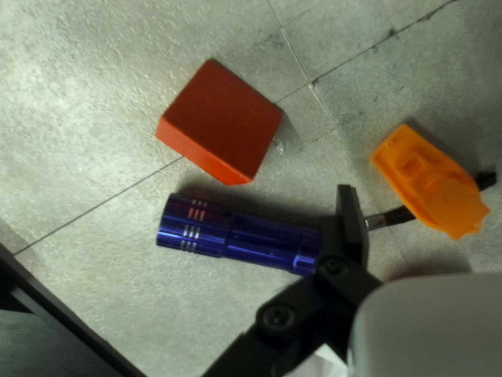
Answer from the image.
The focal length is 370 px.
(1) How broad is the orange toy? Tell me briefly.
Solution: It's about 2.9 cm across.
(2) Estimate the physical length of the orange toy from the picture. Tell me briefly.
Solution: That's around 5.8 cm.
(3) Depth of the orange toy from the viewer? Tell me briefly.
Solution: It's about 15.6 cm away.
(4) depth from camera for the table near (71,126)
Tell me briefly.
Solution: The depth is 16.3 cm.
